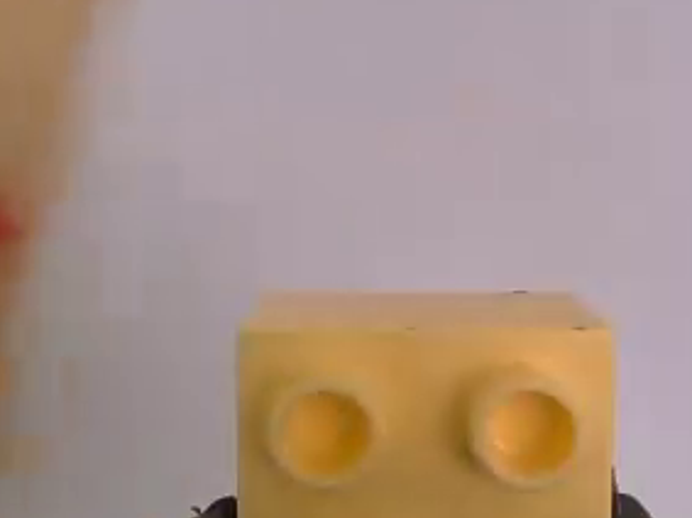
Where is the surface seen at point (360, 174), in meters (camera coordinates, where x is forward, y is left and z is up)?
(0.258, -0.004, 0.023)

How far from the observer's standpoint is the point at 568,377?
8.0cm

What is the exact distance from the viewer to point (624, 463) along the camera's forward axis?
0.829 ft

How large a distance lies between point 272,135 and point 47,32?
0.065m

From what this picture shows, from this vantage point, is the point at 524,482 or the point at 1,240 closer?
the point at 524,482

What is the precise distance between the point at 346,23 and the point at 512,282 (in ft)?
0.279

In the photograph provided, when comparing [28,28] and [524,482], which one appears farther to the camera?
[28,28]

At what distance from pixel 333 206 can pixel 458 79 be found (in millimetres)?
51

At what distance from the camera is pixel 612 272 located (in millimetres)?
260

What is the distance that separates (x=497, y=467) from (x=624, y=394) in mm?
188

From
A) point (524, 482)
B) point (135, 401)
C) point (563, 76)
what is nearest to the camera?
point (524, 482)

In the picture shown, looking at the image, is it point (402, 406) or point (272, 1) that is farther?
point (272, 1)

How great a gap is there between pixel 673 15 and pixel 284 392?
0.234 metres

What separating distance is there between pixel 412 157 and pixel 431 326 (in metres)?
0.181

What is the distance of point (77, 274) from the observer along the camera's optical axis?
0.809 ft

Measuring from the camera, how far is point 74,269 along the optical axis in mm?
247

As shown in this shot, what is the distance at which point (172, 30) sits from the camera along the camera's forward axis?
25.9 cm

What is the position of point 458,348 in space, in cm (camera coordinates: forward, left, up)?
(8.1, -1.0, -0.7)

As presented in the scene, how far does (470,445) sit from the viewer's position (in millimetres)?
79

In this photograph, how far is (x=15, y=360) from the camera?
24.2 cm

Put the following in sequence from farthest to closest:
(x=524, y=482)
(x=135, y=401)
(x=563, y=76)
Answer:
1. (x=563, y=76)
2. (x=135, y=401)
3. (x=524, y=482)

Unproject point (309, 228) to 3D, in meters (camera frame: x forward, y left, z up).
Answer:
(0.254, 0.009, 0.008)

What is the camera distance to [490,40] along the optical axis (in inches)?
10.52
